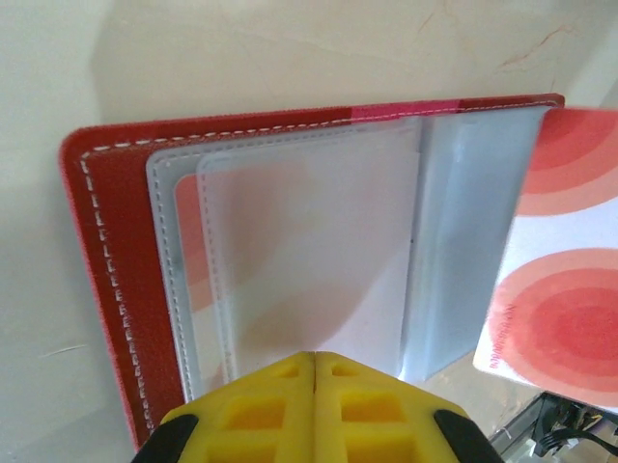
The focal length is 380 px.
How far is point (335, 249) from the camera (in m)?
0.094
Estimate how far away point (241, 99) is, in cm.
7.5
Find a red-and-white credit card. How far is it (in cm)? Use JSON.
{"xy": [560, 261], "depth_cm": 11.0}
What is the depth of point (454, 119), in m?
0.103
